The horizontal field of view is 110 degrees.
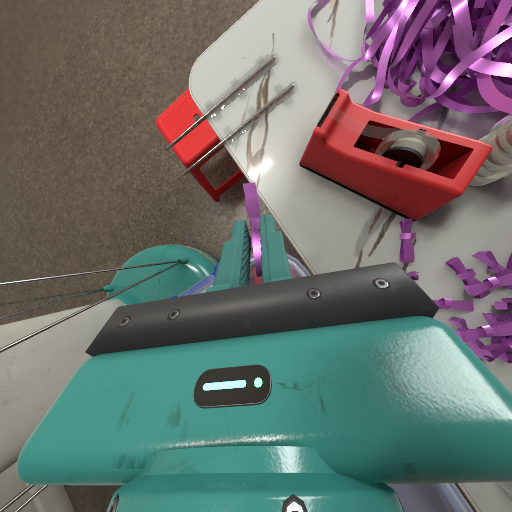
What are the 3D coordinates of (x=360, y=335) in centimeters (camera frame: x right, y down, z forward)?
(2.6, 2.0, 4.5)

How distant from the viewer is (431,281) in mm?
227

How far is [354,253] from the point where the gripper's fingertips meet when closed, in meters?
0.16

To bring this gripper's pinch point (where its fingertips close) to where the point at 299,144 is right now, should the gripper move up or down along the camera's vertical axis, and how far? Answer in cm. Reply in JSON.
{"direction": "up", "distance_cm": 13.7}

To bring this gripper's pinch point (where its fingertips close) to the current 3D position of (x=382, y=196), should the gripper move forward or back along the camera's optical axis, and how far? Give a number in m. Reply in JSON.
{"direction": "forward", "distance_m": 0.070}

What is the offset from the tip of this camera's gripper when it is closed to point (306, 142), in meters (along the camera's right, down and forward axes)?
(0.073, -0.139, 0.106)

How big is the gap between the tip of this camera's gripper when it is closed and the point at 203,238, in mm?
768

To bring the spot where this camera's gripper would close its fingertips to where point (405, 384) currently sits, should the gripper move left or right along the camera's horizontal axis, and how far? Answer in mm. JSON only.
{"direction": "right", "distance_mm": 31}

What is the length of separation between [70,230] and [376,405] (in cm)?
146.4

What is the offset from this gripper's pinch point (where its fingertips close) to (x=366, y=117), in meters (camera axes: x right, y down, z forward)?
(0.120, -0.126, 0.043)

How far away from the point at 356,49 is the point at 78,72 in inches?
62.35

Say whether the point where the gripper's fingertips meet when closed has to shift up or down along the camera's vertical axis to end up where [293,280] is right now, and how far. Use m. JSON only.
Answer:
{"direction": "down", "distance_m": 0.032}

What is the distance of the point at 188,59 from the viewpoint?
0.90m

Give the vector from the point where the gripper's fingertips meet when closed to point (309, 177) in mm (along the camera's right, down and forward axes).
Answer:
(77, -88, 104)

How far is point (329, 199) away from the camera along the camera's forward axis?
250mm

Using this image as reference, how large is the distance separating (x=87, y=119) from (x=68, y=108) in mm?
158

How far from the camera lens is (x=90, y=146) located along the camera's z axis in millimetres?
1002

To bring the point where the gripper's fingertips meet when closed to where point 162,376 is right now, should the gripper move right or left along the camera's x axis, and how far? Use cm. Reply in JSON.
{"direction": "left", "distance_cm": 2.5}

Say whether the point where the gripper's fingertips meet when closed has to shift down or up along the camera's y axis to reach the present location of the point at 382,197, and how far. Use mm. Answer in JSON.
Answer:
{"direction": "up", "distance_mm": 49}

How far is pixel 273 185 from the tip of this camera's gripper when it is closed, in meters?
0.14
